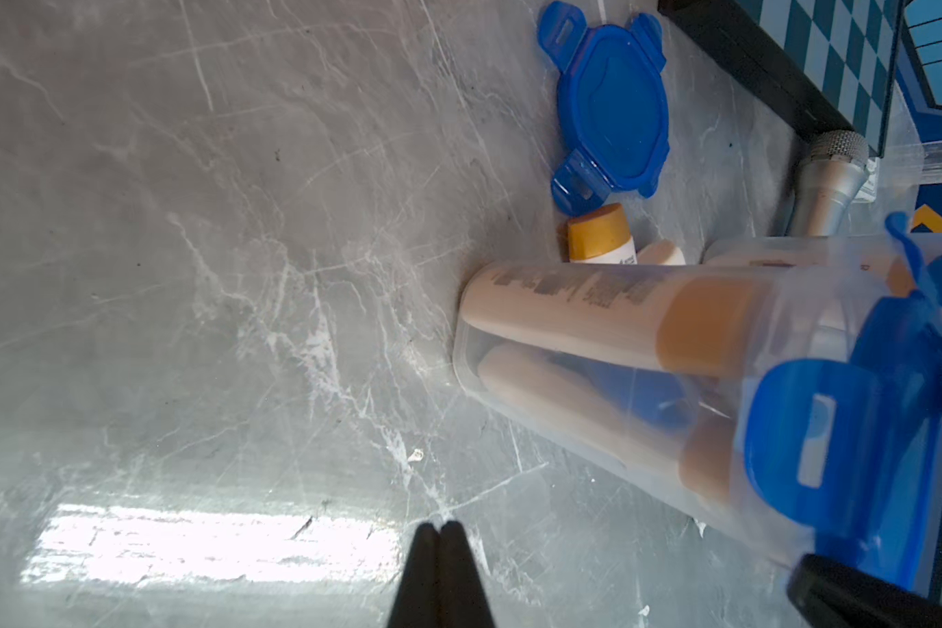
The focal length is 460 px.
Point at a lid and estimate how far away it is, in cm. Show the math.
Pixel: (595, 231)
Edge pixels: (568, 243), (626, 220)
Apparent size = √((626 − 568)² + (243 − 220)²) = 62 px
Physical size ≈ 3.4 cm
Distance from the camera = focal length × physical size / apparent size = 460 × 3.4 / 62 = 25.2 cm
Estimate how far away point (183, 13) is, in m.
0.151
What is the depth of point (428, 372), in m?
0.215
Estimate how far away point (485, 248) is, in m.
0.227
